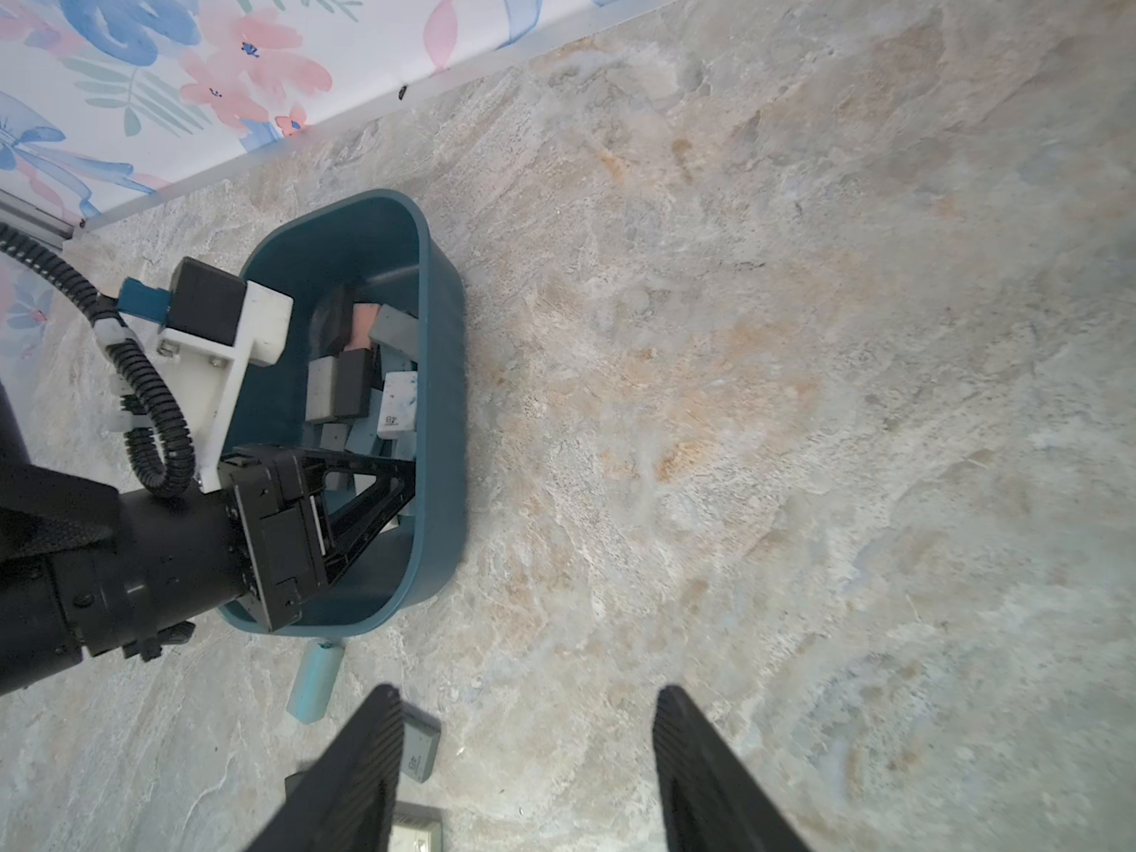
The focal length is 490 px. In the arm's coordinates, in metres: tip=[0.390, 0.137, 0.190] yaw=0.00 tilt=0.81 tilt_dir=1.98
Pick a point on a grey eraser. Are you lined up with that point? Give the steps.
Grey eraser: at (396, 328)
Going straight down, the gripper lands at: (668, 630)
Gap right in the image ≈ -0.163 m
Gap up in the image ≈ 0.175 m
Image right, in the arm's axes = (cos(yaw), sin(yaw)) = (cos(0.00), sin(0.00)) = (1.000, 0.000)
Image up, in the arm's axes = (-sin(yaw), cos(yaw)) = (0.000, 1.000)
Move = gap right × image right + gap up × image up = -0.163 × (1.000, 0.000) + 0.175 × (0.000, 1.000) = (-0.163, 0.175) m
New position = tip + move = (0.390, 0.137) + (-0.163, 0.175) = (0.227, 0.312) m
Length of the move = √((-0.163)² + 0.175²) = 0.239 m
Lined up (within 0.02 m)? 0.239 ≥ 0.02, so no
